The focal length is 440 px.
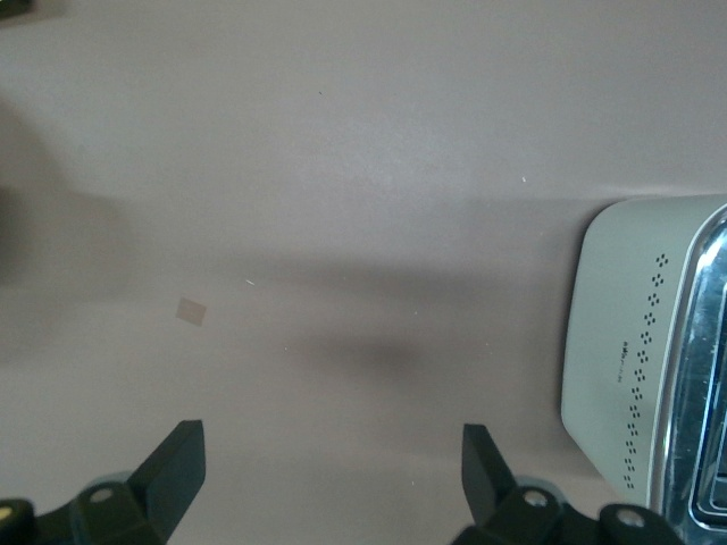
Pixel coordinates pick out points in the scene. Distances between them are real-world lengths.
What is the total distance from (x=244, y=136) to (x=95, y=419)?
354 millimetres

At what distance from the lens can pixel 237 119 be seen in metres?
0.434

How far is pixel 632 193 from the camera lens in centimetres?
42.0

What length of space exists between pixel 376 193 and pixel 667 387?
0.285m

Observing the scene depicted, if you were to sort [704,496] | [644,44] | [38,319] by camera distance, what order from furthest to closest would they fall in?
1. [38,319]
2. [644,44]
3. [704,496]

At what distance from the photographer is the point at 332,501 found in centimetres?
48.5

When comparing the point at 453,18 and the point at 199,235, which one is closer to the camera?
the point at 453,18

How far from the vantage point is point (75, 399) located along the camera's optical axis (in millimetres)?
484

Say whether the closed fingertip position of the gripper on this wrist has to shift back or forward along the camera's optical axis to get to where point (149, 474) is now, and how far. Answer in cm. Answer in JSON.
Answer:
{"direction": "back", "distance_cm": 4.8}

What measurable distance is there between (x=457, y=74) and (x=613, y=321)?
0.262 m

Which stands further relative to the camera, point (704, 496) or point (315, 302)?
point (315, 302)

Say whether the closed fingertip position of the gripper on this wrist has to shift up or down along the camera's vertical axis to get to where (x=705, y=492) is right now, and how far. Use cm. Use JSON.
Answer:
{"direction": "down", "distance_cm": 7.6}

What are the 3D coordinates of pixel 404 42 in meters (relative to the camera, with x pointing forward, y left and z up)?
(0.415, -0.037, 0.220)

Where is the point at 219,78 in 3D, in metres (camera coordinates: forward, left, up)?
(0.430, 0.144, 0.193)

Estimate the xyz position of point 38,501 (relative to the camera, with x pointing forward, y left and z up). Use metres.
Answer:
(0.505, 0.380, -0.263)

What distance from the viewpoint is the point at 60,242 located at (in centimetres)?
46.0

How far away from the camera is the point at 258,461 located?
0.483 metres

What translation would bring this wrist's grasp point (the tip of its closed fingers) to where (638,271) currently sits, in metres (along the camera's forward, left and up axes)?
(0.146, -0.205, 0.061)

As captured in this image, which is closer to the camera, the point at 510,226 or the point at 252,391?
the point at 510,226

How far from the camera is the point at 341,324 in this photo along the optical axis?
45.6 centimetres

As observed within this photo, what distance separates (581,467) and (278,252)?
1.277 ft

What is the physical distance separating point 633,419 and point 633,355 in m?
0.044

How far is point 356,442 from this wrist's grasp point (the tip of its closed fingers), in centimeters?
33.3

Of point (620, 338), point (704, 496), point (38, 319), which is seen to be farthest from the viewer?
point (38, 319)

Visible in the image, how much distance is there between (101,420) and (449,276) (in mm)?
414

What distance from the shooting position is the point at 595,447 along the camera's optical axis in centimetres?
35.9

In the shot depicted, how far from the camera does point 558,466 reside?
18.21 inches
